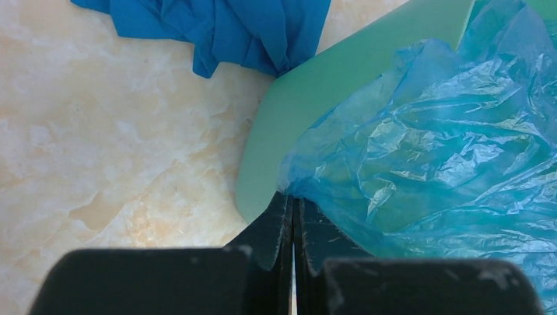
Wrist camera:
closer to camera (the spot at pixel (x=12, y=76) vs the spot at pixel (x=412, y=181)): the spot at pixel (x=412, y=181)
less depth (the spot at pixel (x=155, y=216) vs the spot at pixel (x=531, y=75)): the spot at pixel (x=531, y=75)
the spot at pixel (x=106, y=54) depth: 0.306 meters
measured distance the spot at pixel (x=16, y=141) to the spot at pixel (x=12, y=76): 0.053 meters
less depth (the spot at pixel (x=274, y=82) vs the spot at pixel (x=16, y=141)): the spot at pixel (x=16, y=141)
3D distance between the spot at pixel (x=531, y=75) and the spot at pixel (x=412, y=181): 0.098 meters
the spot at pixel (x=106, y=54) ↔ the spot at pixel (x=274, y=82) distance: 0.162 meters
